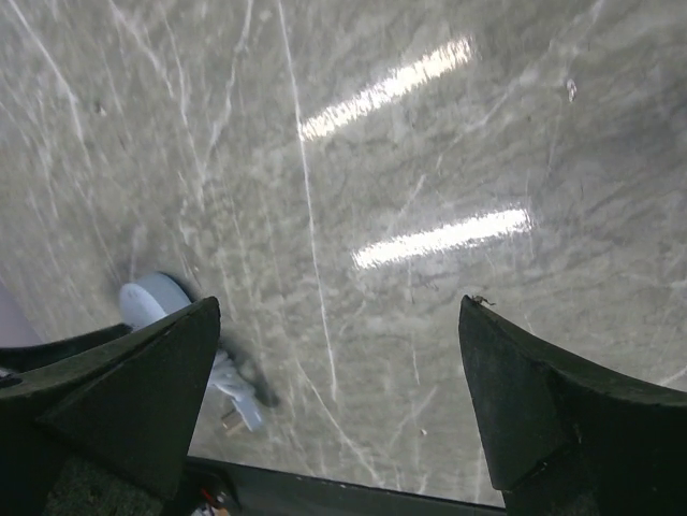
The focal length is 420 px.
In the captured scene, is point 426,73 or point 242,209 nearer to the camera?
point 426,73

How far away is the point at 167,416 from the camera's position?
10.9 cm

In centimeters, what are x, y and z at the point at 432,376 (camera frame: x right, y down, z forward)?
(5.8, 8.7, 30.4)

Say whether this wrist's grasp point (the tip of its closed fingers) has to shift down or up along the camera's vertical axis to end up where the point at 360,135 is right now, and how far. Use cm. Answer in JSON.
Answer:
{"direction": "up", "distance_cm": 9.0}

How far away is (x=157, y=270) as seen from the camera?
42.8cm

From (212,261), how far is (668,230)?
12.90 inches

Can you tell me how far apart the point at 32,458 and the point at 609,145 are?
225 millimetres

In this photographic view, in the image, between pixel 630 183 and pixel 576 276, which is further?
pixel 576 276

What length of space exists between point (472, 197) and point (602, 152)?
65 millimetres

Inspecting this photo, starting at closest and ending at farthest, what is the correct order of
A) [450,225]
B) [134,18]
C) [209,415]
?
[450,225] → [134,18] → [209,415]

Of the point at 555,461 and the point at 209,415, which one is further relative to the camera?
the point at 209,415

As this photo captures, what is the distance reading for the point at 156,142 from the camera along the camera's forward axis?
0.345 metres

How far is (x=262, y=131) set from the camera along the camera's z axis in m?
0.286

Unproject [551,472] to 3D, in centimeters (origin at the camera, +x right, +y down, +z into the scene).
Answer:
(3.7, 4.0, 7.8)

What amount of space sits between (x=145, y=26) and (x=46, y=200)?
29.4 centimetres

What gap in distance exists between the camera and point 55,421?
2.72 inches

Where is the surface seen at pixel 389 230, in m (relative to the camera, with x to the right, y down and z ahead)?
(0.024, -0.016, 0.270)

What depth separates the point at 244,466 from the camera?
1.722 ft

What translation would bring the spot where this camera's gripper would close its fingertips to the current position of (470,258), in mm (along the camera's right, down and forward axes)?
(76, -17, 100)

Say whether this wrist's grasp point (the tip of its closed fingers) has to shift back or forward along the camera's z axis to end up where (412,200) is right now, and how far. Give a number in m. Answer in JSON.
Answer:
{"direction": "forward", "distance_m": 0.103}

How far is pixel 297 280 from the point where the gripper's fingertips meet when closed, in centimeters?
18.5

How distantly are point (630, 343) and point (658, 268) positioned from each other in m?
0.047

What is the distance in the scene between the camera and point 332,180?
0.901 ft

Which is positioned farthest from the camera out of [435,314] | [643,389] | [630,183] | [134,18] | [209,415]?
[209,415]

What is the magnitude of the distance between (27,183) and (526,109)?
1.799ft

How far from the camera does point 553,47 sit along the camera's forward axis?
0.186 m

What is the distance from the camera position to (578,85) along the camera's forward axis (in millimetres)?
187
